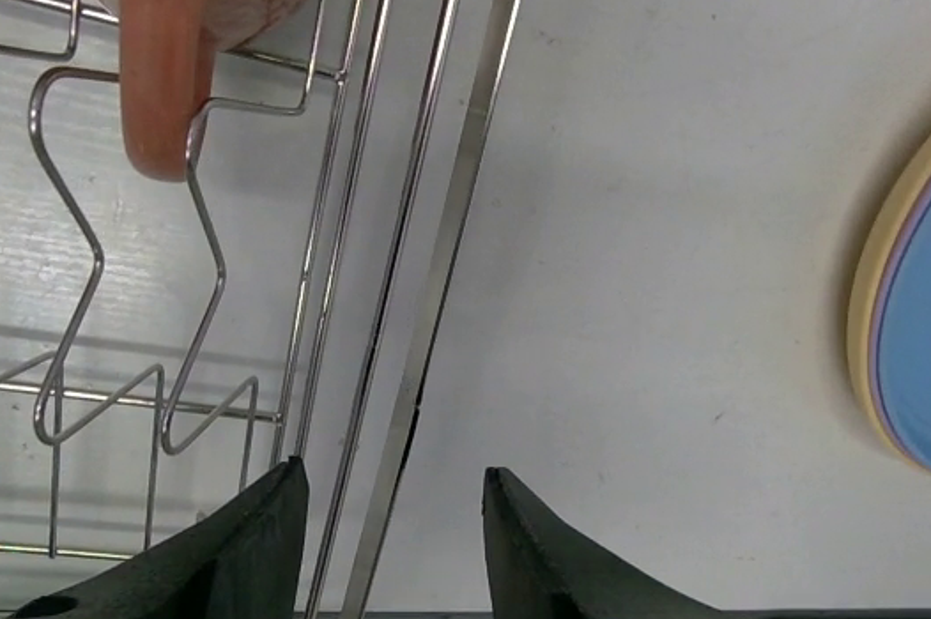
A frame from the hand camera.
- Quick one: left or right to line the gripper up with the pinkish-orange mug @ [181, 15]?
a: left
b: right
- a
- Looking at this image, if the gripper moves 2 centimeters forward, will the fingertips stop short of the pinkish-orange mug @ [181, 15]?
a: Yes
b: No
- a
